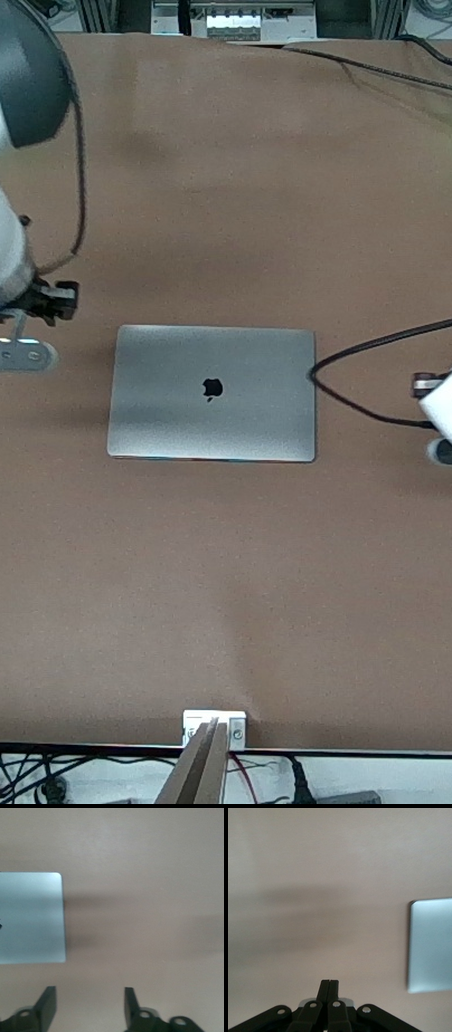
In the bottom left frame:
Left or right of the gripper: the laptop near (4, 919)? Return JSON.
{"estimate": "left"}
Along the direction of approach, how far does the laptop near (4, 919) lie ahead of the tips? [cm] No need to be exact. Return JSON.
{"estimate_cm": 27}
